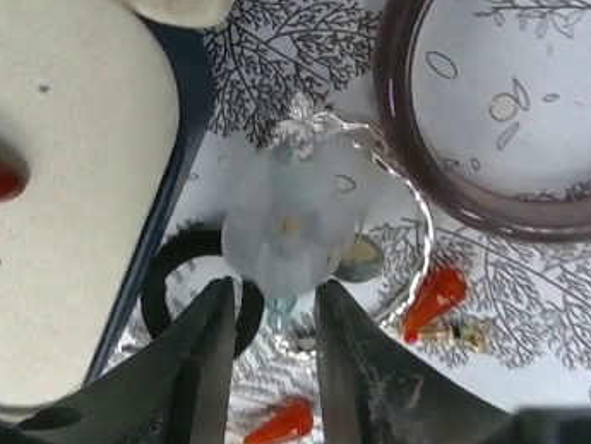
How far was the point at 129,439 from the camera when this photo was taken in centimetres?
6.2

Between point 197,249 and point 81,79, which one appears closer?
point 81,79

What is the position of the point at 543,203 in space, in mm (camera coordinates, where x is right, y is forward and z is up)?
(56, 153, 4)

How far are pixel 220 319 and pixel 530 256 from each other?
80 millimetres

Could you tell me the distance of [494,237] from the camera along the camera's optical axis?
0.16 metres

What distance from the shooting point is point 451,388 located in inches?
3.48

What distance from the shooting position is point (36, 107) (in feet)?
0.39

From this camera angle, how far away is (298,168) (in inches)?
5.95

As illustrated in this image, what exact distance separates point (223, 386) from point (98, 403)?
51 mm

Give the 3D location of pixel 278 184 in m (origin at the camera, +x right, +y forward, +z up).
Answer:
(-0.004, 0.153, 0.009)

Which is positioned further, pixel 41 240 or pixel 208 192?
pixel 208 192

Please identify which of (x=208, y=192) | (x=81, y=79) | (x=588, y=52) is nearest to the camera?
(x=81, y=79)

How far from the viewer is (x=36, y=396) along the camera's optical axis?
0.15 metres

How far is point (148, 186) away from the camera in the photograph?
0.12m

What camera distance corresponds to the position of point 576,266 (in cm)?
16.1

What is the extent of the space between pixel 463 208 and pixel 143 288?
8.2cm

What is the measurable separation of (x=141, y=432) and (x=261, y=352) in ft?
0.38

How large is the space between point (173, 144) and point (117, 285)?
34mm

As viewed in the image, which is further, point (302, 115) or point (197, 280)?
point (197, 280)

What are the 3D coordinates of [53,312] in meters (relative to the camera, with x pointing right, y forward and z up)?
(-0.051, 0.140, -0.019)

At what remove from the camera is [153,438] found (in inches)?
2.61

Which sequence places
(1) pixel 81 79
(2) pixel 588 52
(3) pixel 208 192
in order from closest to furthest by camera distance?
1. (1) pixel 81 79
2. (2) pixel 588 52
3. (3) pixel 208 192
